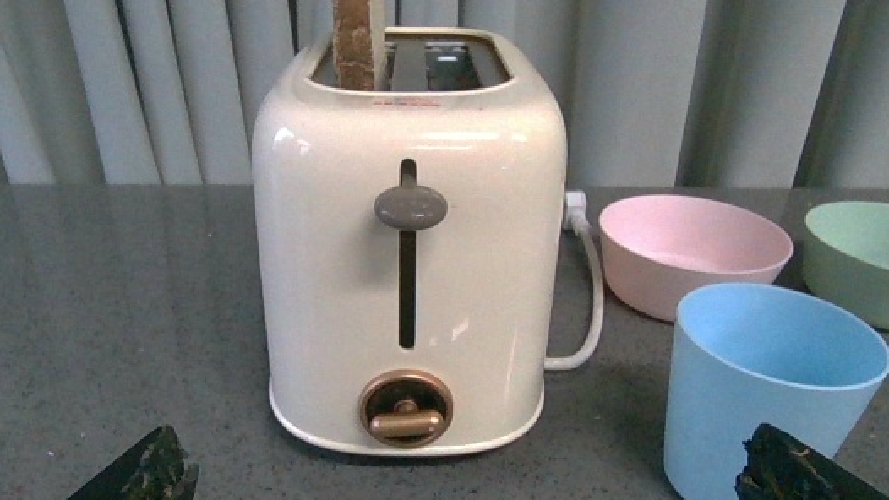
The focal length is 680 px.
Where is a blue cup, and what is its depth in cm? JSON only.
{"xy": [766, 394], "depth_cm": 23.8}
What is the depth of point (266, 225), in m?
0.264
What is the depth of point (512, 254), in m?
0.257
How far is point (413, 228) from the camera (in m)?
0.220
